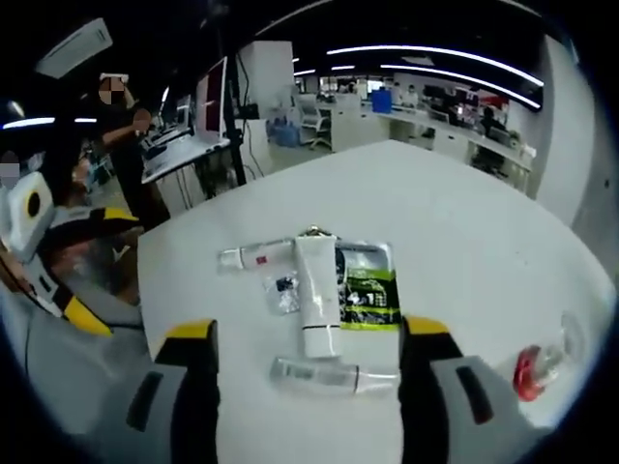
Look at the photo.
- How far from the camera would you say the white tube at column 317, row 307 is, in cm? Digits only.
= 21.2
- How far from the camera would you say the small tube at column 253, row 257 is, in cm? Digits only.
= 29.2
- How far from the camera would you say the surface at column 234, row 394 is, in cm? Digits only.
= 15.3
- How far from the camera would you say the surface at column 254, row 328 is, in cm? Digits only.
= 22.3
